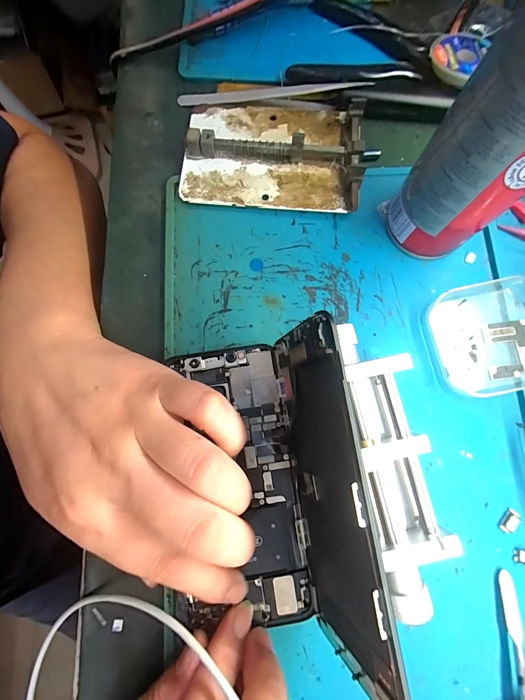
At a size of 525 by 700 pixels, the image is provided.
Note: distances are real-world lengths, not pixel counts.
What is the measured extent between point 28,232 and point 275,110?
0.606ft

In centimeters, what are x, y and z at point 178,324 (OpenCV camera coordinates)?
(-5.1, -1.6, 18.5)

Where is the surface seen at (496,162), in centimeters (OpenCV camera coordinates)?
(9.3, -7.5, 12.1)

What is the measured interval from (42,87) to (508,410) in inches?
52.31

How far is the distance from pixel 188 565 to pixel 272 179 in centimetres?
21.8

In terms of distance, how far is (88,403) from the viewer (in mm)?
135

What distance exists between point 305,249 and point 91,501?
17.4cm

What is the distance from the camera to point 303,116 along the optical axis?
8.24 inches

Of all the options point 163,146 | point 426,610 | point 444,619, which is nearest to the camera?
point 426,610

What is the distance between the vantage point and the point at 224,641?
0.14 meters

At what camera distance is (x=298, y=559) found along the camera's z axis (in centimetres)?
15.8

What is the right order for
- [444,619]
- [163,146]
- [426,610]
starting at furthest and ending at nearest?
[163,146] > [444,619] > [426,610]

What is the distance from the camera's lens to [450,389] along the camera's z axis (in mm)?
179

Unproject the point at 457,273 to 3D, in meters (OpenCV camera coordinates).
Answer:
(0.124, -0.049, 0.193)

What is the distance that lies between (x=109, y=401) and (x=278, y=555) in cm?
11.5

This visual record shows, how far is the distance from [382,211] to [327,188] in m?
0.04

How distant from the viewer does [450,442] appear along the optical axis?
0.570ft

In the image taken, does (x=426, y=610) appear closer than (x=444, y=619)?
Yes

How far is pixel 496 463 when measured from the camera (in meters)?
0.17

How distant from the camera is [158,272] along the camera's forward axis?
19.3 centimetres

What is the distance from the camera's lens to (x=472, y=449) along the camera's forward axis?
17.3 cm

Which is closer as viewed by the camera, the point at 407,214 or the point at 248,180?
the point at 407,214

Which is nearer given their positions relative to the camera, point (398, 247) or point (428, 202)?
point (428, 202)
